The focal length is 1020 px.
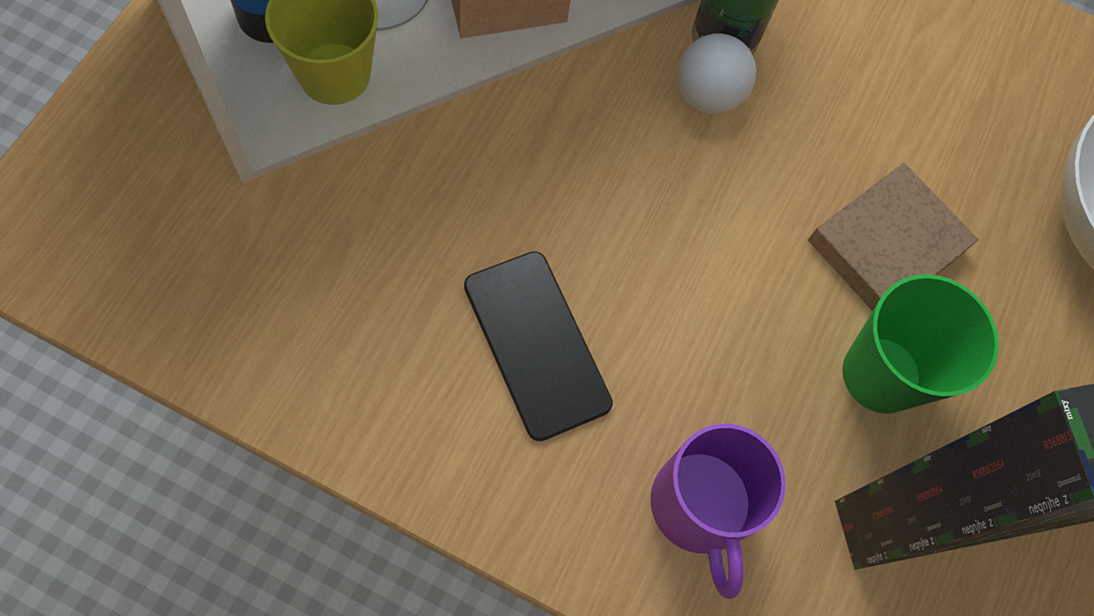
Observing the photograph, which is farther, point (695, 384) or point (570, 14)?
point (570, 14)

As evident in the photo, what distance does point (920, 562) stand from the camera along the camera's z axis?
77.5cm

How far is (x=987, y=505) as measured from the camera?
568mm

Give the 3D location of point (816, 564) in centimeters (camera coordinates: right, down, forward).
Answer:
(20.3, 19.3, 76.8)

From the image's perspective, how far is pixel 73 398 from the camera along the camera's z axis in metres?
1.675

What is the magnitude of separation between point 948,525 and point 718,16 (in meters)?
0.463

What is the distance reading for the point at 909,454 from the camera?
0.803 meters

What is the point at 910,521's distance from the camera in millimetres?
664

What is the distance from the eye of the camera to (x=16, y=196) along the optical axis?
82.2cm

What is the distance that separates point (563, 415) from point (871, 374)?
23.2 cm

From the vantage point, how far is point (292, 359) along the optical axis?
0.792m

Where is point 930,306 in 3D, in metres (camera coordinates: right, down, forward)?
(0.291, -0.001, 0.775)

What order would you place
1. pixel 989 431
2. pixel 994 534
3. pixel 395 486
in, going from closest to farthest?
pixel 989 431 < pixel 994 534 < pixel 395 486

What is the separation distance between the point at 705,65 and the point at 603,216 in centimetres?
15.0

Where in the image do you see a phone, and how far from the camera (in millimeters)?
[538, 345], 803 millimeters

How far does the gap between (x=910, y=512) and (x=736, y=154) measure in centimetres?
35.5

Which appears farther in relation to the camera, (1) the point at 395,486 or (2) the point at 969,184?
(2) the point at 969,184

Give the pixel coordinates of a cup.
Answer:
[326,41]

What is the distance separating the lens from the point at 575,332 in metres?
0.809
